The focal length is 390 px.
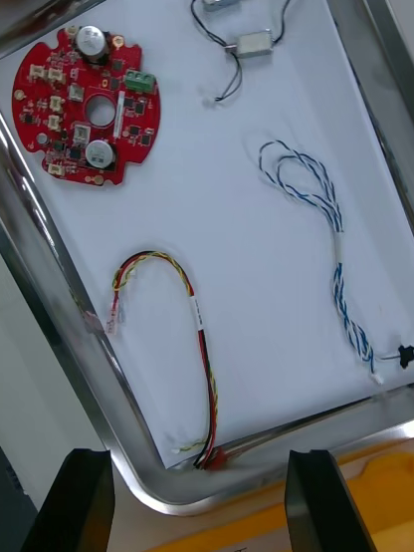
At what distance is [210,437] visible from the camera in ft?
0.90

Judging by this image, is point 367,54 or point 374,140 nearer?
point 367,54

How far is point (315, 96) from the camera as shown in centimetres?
23.4

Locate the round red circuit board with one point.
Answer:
(85, 103)

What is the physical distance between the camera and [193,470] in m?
0.28

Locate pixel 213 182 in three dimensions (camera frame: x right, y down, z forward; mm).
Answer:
(4, -59, 249)

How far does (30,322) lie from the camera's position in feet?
0.92

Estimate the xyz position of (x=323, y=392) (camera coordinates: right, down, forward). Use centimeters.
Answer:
(7.8, 7.7, 26.4)

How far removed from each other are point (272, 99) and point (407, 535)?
0.835ft

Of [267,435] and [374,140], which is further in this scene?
[267,435]

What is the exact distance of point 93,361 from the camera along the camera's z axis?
257mm

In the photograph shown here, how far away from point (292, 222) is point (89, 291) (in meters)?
0.14

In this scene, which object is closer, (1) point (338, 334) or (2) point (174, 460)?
(1) point (338, 334)

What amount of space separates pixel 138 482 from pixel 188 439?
4.3cm

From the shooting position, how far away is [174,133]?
0.807 feet

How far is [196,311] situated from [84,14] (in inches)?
7.84

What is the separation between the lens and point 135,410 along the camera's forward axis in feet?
0.90

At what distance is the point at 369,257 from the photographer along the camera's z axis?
0.812 feet
